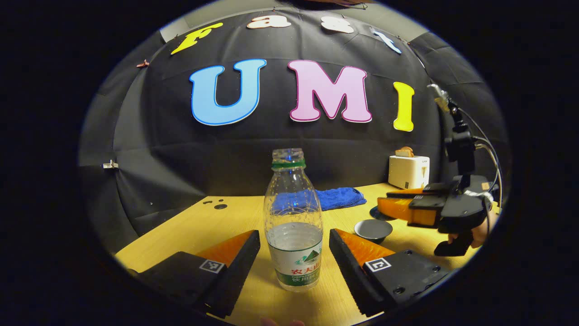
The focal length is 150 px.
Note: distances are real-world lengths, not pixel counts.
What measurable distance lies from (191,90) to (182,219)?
0.58 m

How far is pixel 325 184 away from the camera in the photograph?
0.59 metres

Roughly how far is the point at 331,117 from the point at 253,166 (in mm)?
375

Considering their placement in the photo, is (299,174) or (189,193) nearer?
(299,174)

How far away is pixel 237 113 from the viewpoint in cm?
47.6

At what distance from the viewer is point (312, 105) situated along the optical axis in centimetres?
49.8

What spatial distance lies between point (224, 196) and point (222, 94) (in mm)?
480

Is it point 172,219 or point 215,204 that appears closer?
point 172,219

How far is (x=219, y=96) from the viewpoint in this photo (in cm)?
45.3

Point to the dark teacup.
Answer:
(373, 229)

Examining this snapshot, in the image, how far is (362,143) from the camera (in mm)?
566

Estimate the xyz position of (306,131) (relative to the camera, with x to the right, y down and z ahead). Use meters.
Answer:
(0.063, -0.142, 0.532)

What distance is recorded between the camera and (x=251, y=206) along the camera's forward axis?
49.5cm

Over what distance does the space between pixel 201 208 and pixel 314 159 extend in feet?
1.66

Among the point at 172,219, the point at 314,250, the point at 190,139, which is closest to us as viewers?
the point at 314,250

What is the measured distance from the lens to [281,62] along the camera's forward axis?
44.7 centimetres

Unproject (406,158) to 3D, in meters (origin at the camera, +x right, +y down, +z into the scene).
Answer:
(0.514, -0.030, 0.482)

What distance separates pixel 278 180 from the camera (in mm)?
139

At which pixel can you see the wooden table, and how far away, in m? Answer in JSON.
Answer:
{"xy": [226, 222], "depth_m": 0.385}

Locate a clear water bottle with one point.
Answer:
(294,226)
